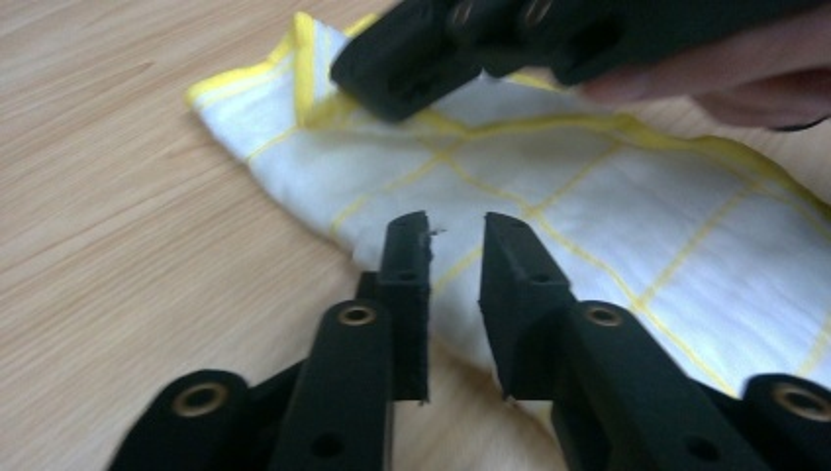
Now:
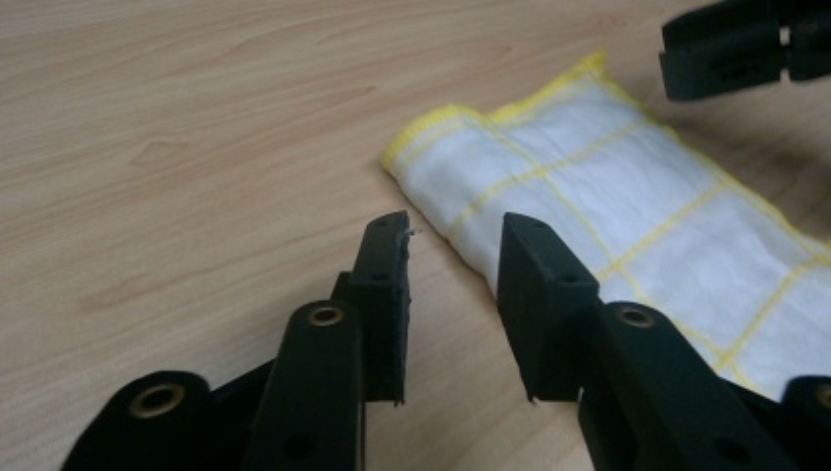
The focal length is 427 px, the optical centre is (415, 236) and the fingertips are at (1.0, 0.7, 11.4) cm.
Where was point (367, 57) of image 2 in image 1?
[146, 30]
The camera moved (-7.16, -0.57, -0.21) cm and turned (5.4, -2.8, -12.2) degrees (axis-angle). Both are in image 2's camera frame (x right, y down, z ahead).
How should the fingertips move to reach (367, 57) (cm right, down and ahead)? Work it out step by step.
Same point in image 1: (146, 30)
Lens distortion: small
With the camera's turn undone = (146, 30) rotated by (-5.4, 2.8, 12.2) degrees = (227, 36)
Parallax in x = 227 - 367 = -140 px
Pixels from centre = 227 - 415 = -188 px
Depth = (focal length * move right - pixels from centre * move ahead) / parallax = (427 * (-7.16) - (-188) * (-0.21)) / (-140) = (-3057.32 - 39.48) / (-140) = -3096.8 / (-140) = 22.1 cm
Right of the camera = (x - centre x) * depth / focal length = (367 - 415) * 22.1 / 427 = -2.5 cm
Down from the camera = (y - centre y) * depth / focal length = (57 - 236) * 22.1 / 427 = -9.3 cm
Offset = (right, down, depth) - fingertips = (-2.5, -9.3, 22.1) - (1.0, 0.7, 11.4) = (-3.5, -10.0, 10.7) cm
Would the fingertips close on that exact spot? no
